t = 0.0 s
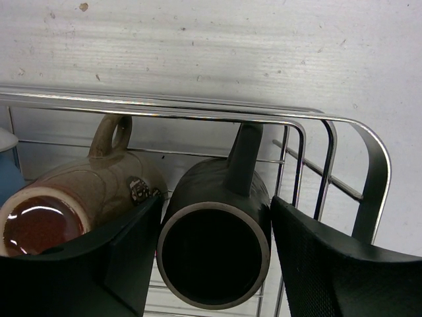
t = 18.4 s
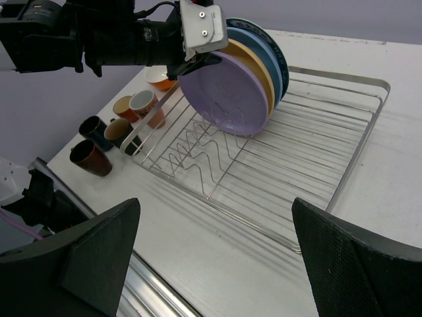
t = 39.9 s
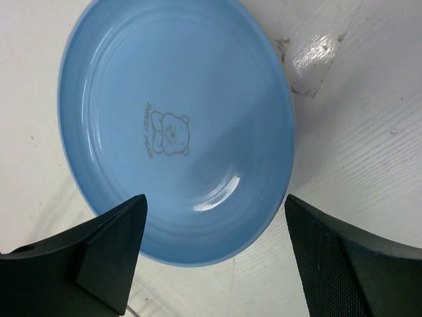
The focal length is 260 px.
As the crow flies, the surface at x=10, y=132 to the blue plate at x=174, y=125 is 0.226 m.
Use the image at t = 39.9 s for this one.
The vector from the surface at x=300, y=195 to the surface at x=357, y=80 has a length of 0.089 m.
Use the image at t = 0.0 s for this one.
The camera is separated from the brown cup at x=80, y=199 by 0.105 m.
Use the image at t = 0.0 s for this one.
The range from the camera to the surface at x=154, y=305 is 0.257 m.
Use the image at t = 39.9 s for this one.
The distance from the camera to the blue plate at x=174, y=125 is 0.205 m.
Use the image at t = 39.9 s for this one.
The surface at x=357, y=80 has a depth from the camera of 0.166 m.
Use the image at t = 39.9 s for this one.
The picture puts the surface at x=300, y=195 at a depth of 0.201 m.
